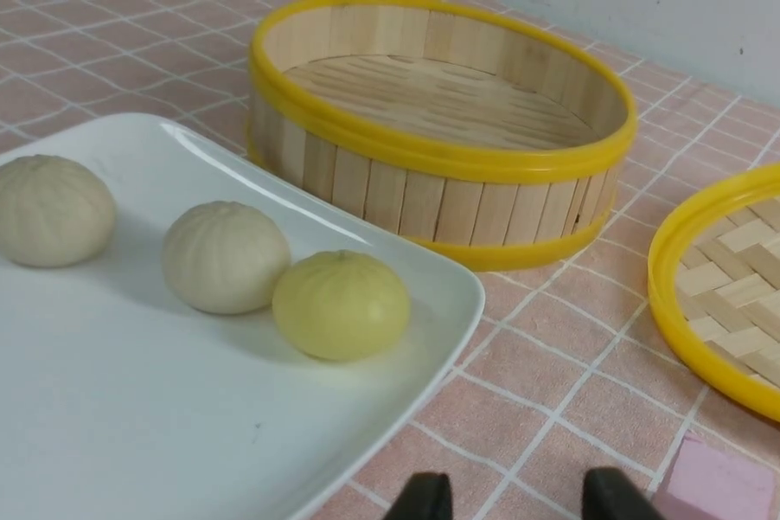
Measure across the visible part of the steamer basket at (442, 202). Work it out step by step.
Real span ≈ 21.9 cm
Edge pixels: (253, 37), (613, 195)
Span in the image = √((613 - 253)² + (195 - 37)²) = 393 px
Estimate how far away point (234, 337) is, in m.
0.34
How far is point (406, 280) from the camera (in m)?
0.37
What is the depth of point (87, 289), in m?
0.34
